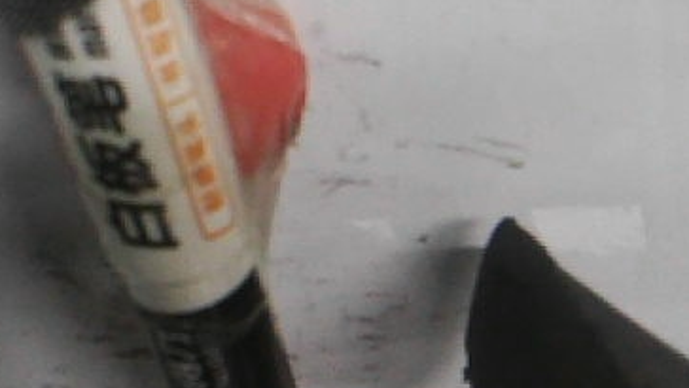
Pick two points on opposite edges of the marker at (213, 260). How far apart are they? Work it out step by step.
True span: about 1.5 cm
Edges: (129, 291), (261, 244)
Span in the image = sqrt((261 - 129)^2 + (291 - 244)^2) = 140 px
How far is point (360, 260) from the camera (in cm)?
12.9
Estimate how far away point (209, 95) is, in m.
0.090
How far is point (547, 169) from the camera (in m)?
0.123
